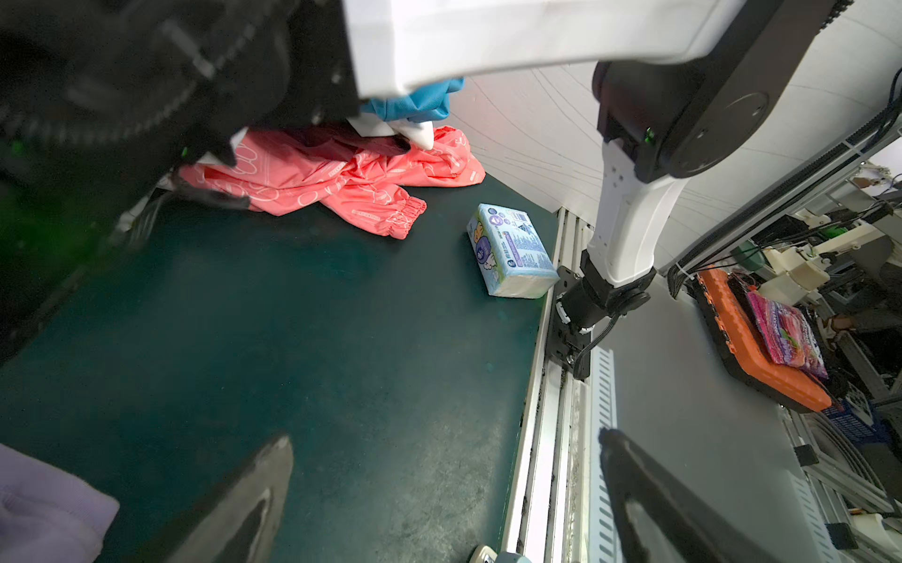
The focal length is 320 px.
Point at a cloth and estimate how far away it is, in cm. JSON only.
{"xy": [289, 174], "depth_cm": 39.8}
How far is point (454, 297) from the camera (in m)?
0.45
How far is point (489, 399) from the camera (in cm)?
37.7
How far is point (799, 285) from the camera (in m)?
0.68
